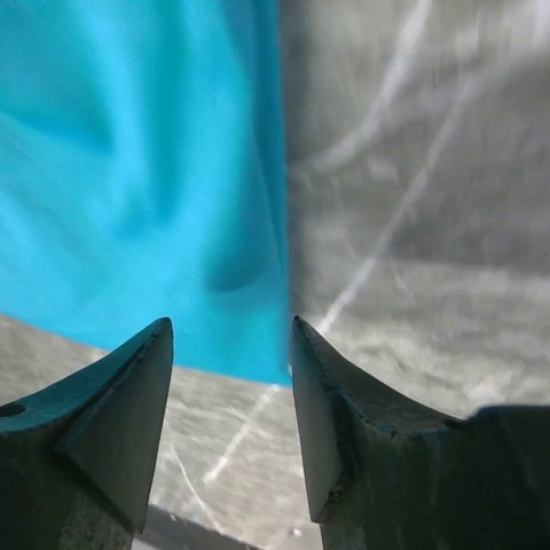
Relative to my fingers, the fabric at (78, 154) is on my left.
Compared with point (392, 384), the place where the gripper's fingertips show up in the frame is higher.
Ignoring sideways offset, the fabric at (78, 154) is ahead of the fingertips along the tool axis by 6 cm.
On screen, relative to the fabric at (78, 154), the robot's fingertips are lower.
